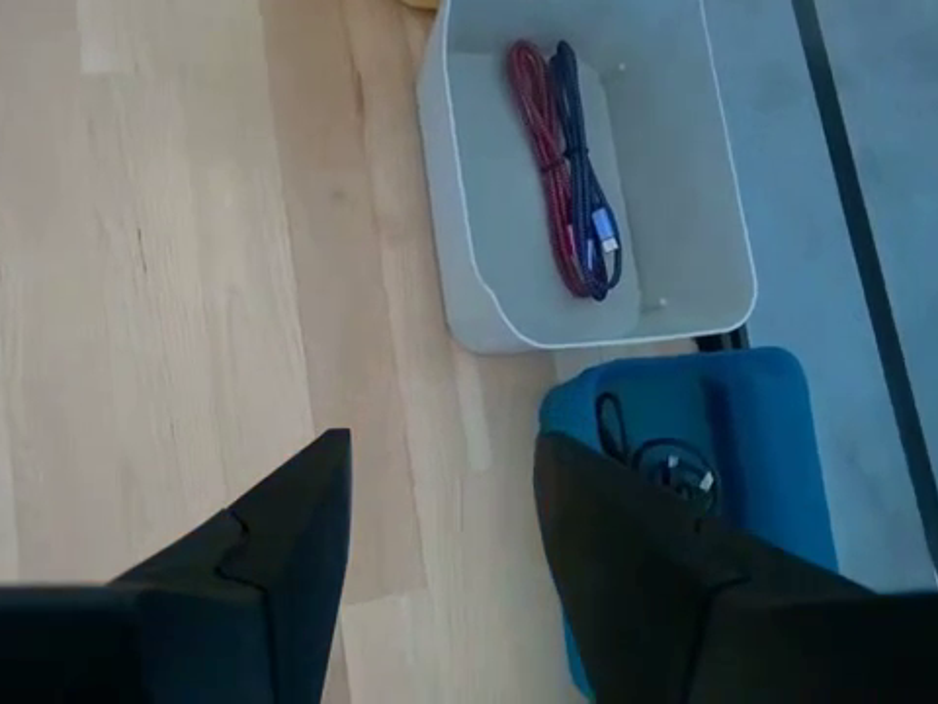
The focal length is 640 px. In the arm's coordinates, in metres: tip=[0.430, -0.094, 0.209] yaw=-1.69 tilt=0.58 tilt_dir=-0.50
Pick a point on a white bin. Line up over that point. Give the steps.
White bin: pixel (686, 292)
Spot straight below the gripper: (307, 459)
Error right in the image ≈ 0.199 m
Error up in the image ≈ 0.088 m
Image right, in the arm's axes = (cos(yaw), sin(yaw)) = (cos(-1.69), sin(-1.69)) = (-0.119, -0.993)
Image up, in the arm's axes = (-sin(yaw), cos(yaw)) = (0.993, -0.119)
Move = error right * image right + error up * image up = 0.199 * (-0.119, -0.993) + 0.088 * (0.993, -0.119) = (0.064, -0.208) m
Goal = tip + move = (0.430, -0.094) + (0.064, -0.208) = (0.494, -0.302) m
Distance to move = sqrt(0.064^2 + (-0.208)^2) = 0.218 m
Already lined up (within 0.02 m)? 0.218 >= 0.02, so no
